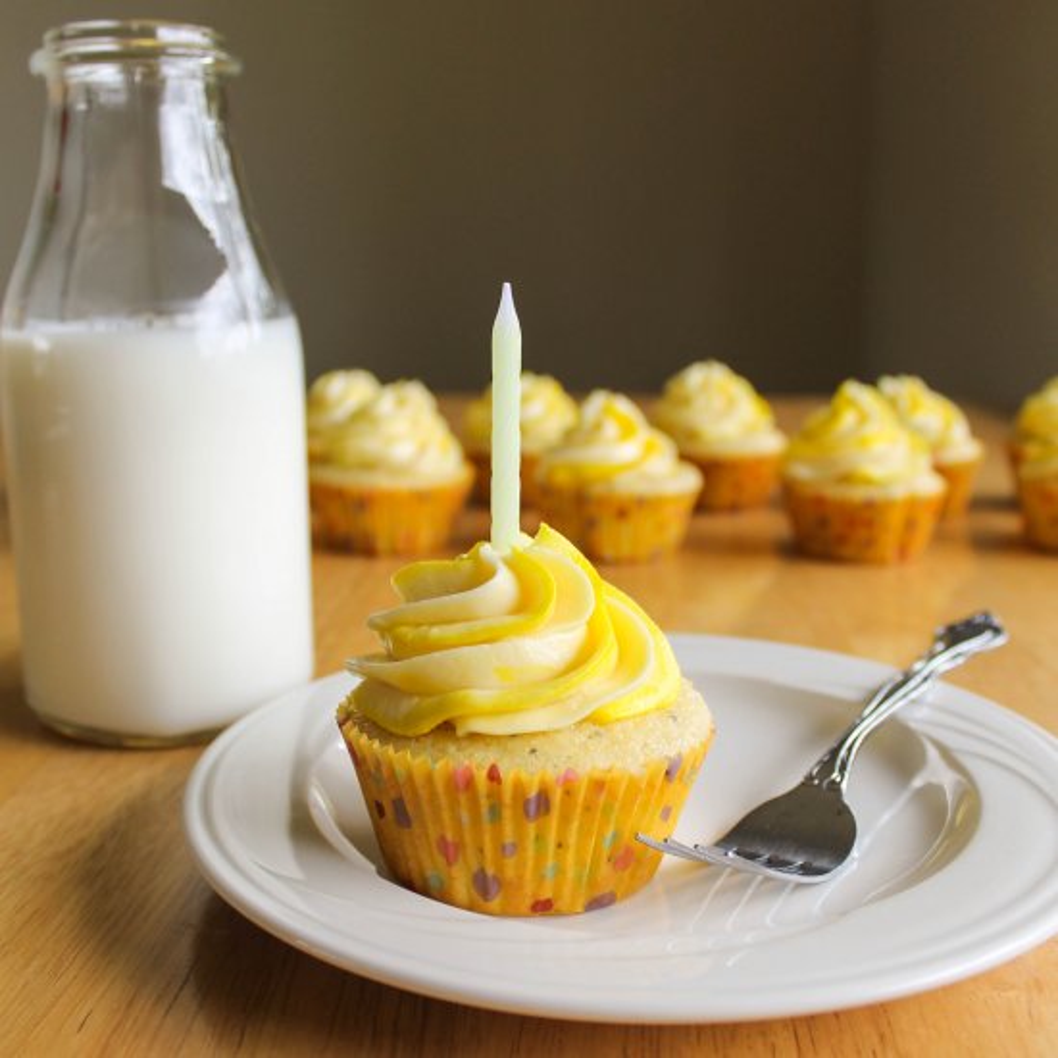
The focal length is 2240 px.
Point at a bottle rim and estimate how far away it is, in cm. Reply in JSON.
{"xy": [131, 45], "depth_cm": 48.8}
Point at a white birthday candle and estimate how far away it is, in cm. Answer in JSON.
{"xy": [506, 424], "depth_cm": 41.3}
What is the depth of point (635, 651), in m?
0.438
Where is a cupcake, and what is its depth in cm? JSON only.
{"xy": [522, 733], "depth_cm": 41.8}
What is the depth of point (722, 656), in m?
0.531
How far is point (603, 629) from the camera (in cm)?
43.2
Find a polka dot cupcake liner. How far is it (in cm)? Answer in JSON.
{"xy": [520, 830], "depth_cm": 41.6}
